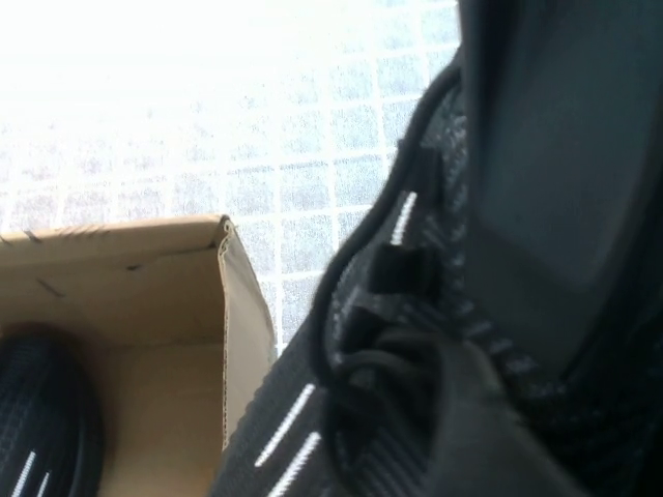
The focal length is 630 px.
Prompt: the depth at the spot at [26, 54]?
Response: About 20.8 in.

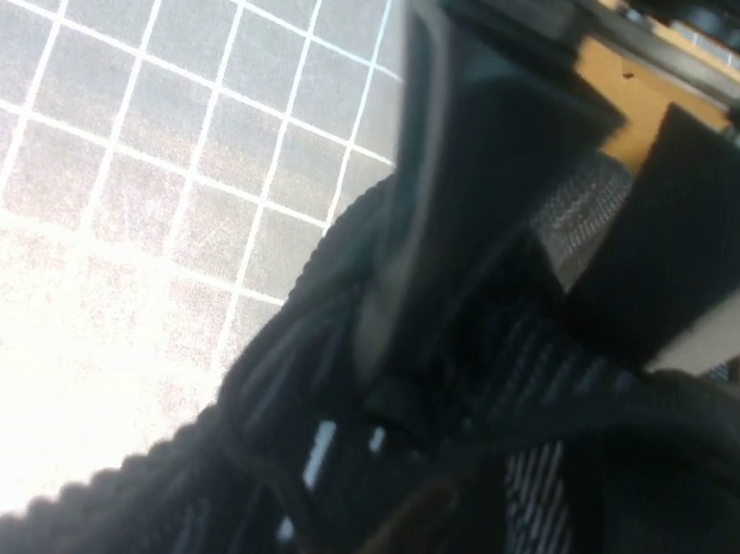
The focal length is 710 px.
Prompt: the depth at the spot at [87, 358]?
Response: About 13.2 in.

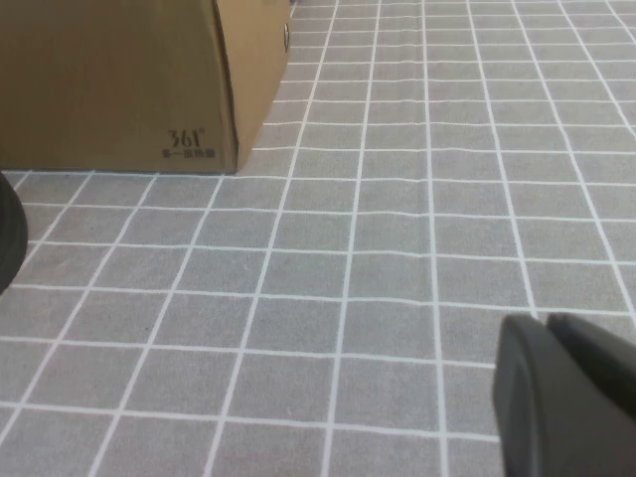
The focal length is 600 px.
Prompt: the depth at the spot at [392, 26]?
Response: About 25.0 in.

